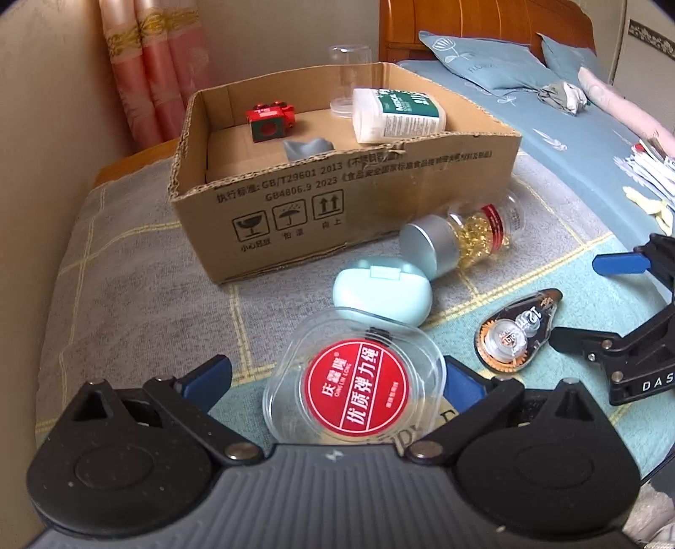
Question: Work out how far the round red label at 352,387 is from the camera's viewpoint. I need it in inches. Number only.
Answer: 4.7

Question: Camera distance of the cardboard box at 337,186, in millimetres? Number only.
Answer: 177

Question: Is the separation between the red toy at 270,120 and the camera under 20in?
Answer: yes

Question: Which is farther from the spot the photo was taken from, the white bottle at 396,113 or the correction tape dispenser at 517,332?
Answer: white bottle

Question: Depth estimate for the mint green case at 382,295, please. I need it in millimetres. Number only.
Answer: 175

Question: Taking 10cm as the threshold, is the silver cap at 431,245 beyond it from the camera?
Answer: yes

